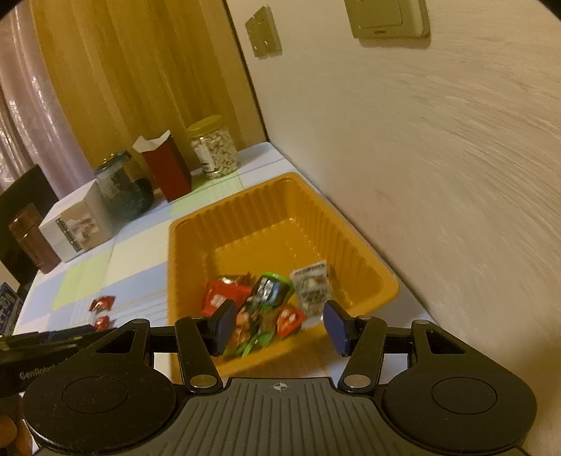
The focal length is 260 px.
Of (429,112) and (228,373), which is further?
(228,373)

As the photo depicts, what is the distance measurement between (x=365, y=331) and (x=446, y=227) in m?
0.15

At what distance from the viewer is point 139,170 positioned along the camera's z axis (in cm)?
58.1

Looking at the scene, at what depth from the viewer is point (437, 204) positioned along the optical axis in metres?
0.18

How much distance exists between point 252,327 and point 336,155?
0.24 metres

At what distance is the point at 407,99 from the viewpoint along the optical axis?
0.16 m

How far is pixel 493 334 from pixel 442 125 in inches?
6.46

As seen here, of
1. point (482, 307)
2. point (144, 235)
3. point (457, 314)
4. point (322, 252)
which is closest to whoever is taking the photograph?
point (482, 307)

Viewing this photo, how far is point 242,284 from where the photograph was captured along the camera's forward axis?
1.025 feet

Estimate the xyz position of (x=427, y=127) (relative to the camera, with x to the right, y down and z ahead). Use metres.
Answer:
(0.107, -0.083, 0.153)

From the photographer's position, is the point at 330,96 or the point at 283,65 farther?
the point at 283,65

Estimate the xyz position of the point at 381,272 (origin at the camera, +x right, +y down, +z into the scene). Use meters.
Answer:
(0.092, 0.026, 0.220)

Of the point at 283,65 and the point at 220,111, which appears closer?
the point at 283,65

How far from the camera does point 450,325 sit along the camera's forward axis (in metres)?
0.21

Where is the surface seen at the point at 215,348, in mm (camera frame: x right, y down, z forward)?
(-23, 39, 91)

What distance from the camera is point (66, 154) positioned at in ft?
3.77

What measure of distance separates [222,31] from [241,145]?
0.33m

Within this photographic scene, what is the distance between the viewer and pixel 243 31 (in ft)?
1.49

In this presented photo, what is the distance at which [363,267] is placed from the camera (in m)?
0.24

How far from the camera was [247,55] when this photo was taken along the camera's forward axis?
20.78 inches

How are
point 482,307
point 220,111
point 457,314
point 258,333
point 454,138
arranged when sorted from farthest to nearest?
point 220,111 → point 258,333 → point 457,314 → point 482,307 → point 454,138

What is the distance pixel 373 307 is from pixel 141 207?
586mm

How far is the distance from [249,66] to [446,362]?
69.9 cm
